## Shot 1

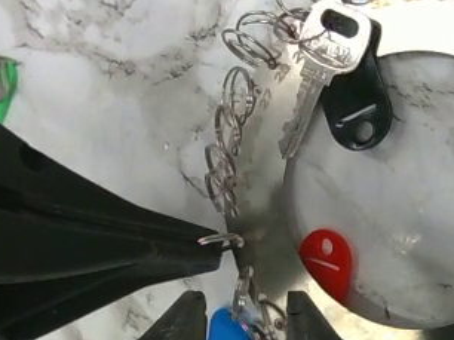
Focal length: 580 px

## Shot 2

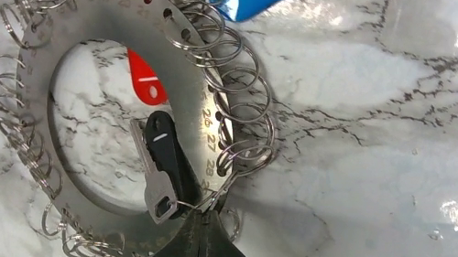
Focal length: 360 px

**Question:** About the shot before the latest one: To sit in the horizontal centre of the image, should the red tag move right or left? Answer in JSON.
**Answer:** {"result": "left"}

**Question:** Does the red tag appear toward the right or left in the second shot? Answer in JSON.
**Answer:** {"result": "left"}

